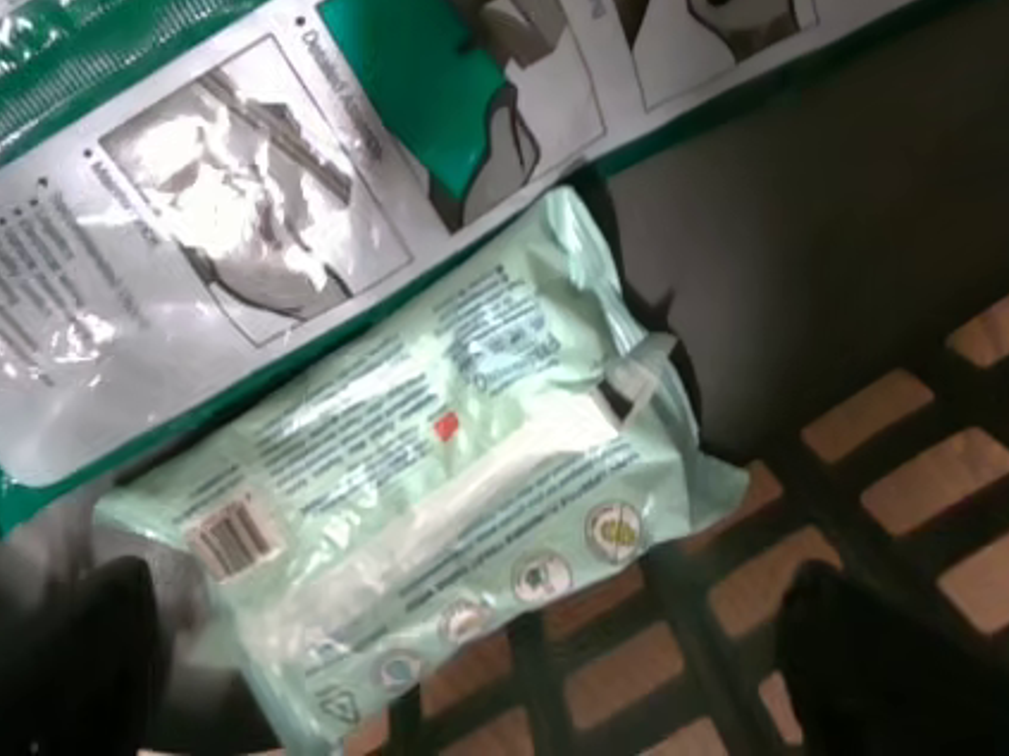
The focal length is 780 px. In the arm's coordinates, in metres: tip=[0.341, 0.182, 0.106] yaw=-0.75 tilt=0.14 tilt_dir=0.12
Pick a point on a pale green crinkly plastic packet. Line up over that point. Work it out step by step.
Pale green crinkly plastic packet: pixel (437, 492)
Going straight down, the gripper lands at: (428, 374)
Error right in the picture ≈ 0.002 m
Error up in the picture ≈ -0.026 m
Picture right, in the arm's axes = (cos(yaw), sin(yaw)) = (cos(-0.75), sin(-0.75)) = (0.732, -0.682)
Picture up, in the arm's axes = (-sin(yaw), cos(yaw)) = (0.682, 0.732)
Move = error right × picture right + error up × picture up = 0.002 × (0.732, -0.682) + (-0.026) × (0.682, 0.732) = (-0.016, -0.020) m
Goal = tip + move = (0.341, 0.182) + (-0.016, -0.020) = (0.325, 0.162) m
Length of the move = √((-0.016)² + (-0.020)²) = 0.026 m
Lined up already (within 0.02 m)? 0.026 ≥ 0.02, so no
